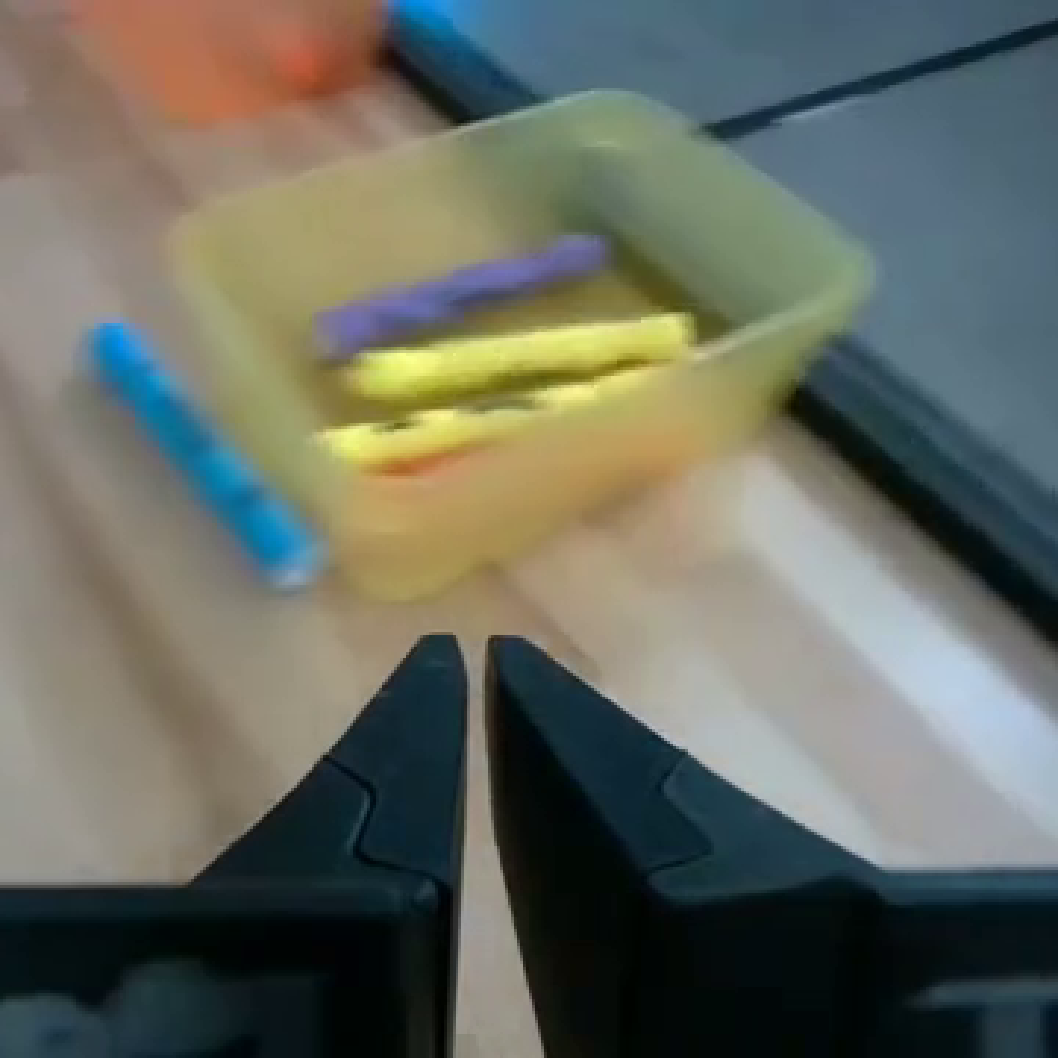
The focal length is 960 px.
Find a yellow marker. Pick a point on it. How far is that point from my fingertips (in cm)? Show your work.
Where the fingertips would meet: at (494, 684), depth ≈ 10.9 cm
Yellow marker: at (415, 371), depth ≈ 32.4 cm
Forward = object depth - fingertip depth = 32.4 - 10.9 = 21.5 cm
Right of the fingertips ≈ -0.5 cm
Down from the fingertips ≈ -6.9 cm
Straight-line distance = sqrt(forward^2 + right^2 + down^2) = sqrt(21.5^2 + (-0.5)^2 + (-6.9)^2) = 22.6 cm
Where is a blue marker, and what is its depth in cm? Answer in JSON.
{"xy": [265, 524], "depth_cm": 27.8}
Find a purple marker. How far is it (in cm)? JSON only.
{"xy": [401, 310], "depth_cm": 33.9}
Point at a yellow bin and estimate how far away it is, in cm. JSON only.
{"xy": [592, 163], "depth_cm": 36.0}
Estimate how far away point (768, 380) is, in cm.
29.9
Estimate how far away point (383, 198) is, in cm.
32.0
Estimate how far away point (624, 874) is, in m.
0.06
